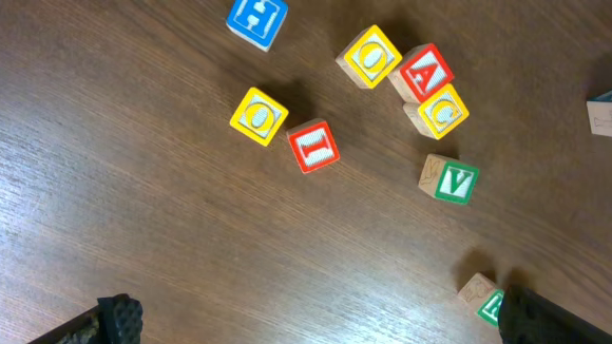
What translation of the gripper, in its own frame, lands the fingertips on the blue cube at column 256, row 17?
3.3 centimeters left, 7.6 centimeters up, 17.2 centimeters forward
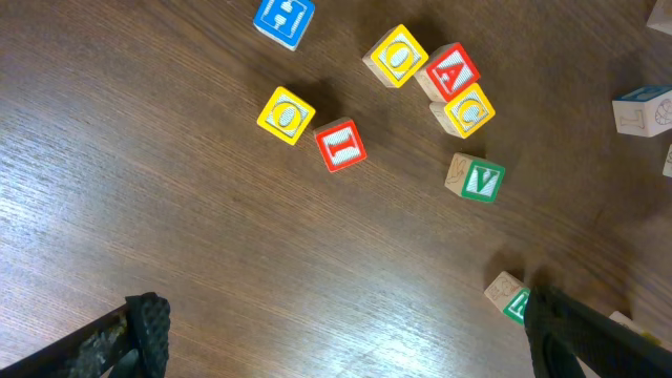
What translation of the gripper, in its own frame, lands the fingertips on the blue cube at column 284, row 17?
3.3 centimeters left, 7.6 centimeters up, 17.2 centimeters forward
